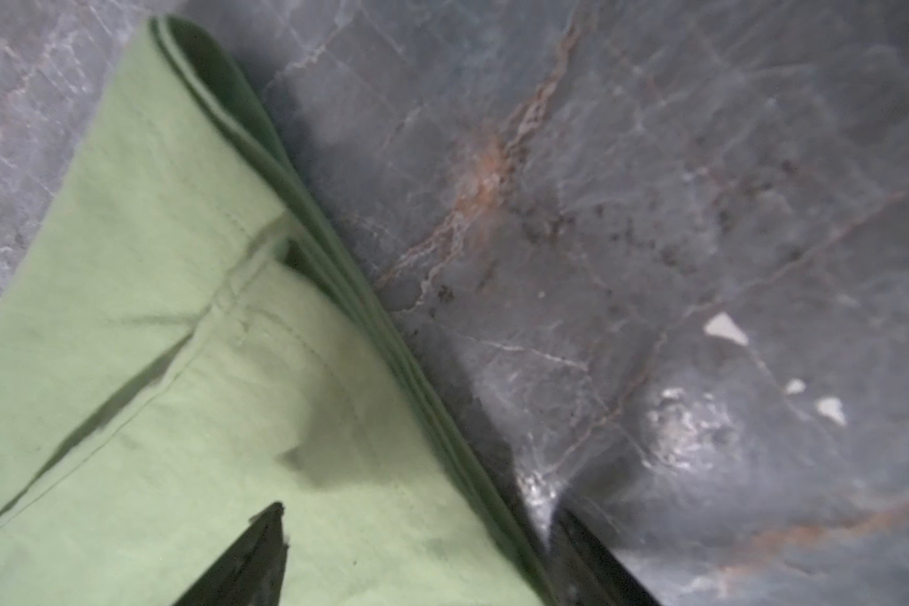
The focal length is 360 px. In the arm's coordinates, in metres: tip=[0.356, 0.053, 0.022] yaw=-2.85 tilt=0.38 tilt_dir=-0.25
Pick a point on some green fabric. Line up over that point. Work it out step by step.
Green fabric: at (189, 377)
Spot straight below the gripper: (422, 510)
Error right in the picture ≈ -0.071 m
Error up in the picture ≈ 0.030 m
Picture right, in the arm's axes = (cos(yaw), sin(yaw)) = (cos(-2.85), sin(-2.85)) = (-0.958, -0.287)
Picture up, in the arm's axes = (-sin(yaw), cos(yaw)) = (0.287, -0.958)
Move = error right × picture right + error up × picture up = -0.071 × (-0.958, -0.287) + 0.030 × (0.287, -0.958) = (0.077, -0.008) m
Goal = tip + move = (0.356, 0.053) + (0.077, -0.008) = (0.433, 0.045) m
Length of the move = √(0.077² + (-0.008)²) = 0.077 m
Lined up already (within 0.02 m)? 0.077 ≥ 0.02, so no
